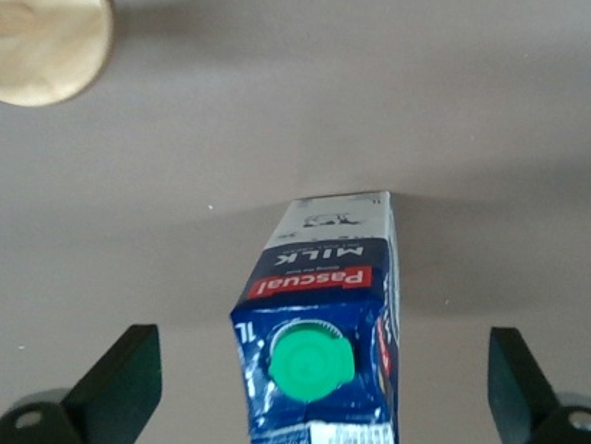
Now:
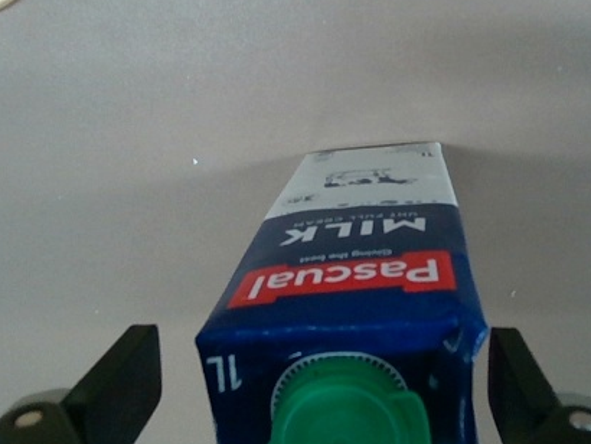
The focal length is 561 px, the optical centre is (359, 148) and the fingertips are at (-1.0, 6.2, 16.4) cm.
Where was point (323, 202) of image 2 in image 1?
[302, 237]
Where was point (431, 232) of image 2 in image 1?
[364, 256]
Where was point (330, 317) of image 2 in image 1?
[303, 302]
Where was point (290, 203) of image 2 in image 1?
[280, 238]
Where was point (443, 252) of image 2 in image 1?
[367, 267]
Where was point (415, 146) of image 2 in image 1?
[370, 194]
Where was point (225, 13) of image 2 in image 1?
[233, 100]
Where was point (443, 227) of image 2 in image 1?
[372, 252]
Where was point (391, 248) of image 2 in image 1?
[339, 265]
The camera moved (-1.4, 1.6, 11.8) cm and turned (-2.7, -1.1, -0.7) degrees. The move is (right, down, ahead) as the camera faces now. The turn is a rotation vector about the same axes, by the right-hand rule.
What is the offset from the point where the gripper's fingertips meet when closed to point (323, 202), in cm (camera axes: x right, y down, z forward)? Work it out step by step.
Match in image 1: (302, 237)
Lens distortion: small
Corrected for the turn = (302, 237) rotated by (2.7, 1.1, 0.7) degrees = (312, 209)
Shift in x = 312 - 323 = -11 px
Pixels from centre = 312 - 359 = -47 px
Depth = (focal length × move right - pixels from centre × move ahead) / shift = (561 × (-1.4) - (-47) × 11.8) / (-11) = (-785.4 - (-554.6)) / (-11) = -230.8 / (-11) = 21.0 cm
Right of the camera = (x - centre x) × depth / focal length = (323 - 359) × 21.0 / 561 = -1.3 cm
Down from the camera = (y - centre y) × depth / focal length = (202 - 148) × 21.0 / 561 = 2.0 cm
Offset = (right, down, depth) - fingertips = (-1.3, 2.0, 21.0) - (-1.0, 6.2, 16.4) = (-0.3, -4.2, 4.6) cm
Between the fingers? no
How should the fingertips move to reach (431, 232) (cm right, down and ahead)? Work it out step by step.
Match in image 1: (364, 256)
Lens distortion: small
Corrected for the turn = (364, 256) rotated by (2.7, 1.1, 0.7) degrees = (374, 229)
Shift in x = 374 - 431 = -57 px
Pixels from centre = 374 - 359 = 15 px
Depth = (focal length × move right - pixels from centre × move ahead) / shift = (561 × (-1.4) - 15 × 11.8) / (-57) = (-785.4 - 177) / (-57) = -962.4 / (-57) = 16.9 cm
Right of the camera = (x - centre x) × depth / focal length = (431 - 359) × 16.9 / 561 = 2.2 cm
Down from the camera = (y - centre y) × depth / focal length = (232 - 148) × 16.9 / 561 = 2.5 cm
Offset = (right, down, depth) - fingertips = (2.2, 2.5, 16.9) - (-1.0, 6.2, 16.4) = (3.2, -3.7, 0.5) cm
Between the fingers? no
